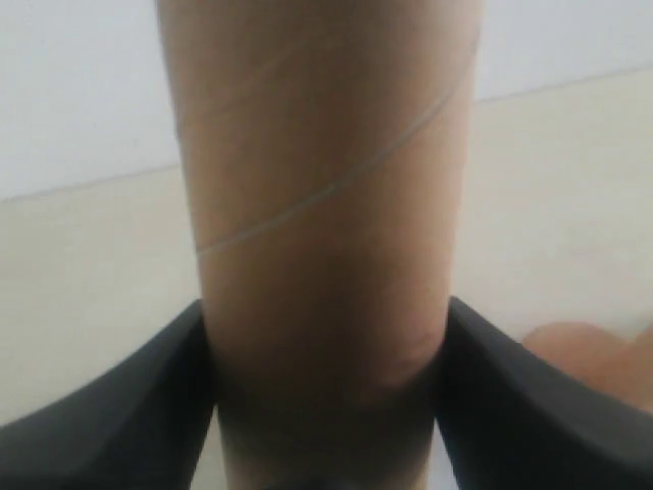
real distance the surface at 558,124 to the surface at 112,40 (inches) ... 20.0
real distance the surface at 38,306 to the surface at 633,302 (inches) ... 21.4
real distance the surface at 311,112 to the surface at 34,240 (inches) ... 20.4
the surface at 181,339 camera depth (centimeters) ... 10.4
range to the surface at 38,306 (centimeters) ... 46.1
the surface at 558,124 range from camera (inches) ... 24.6
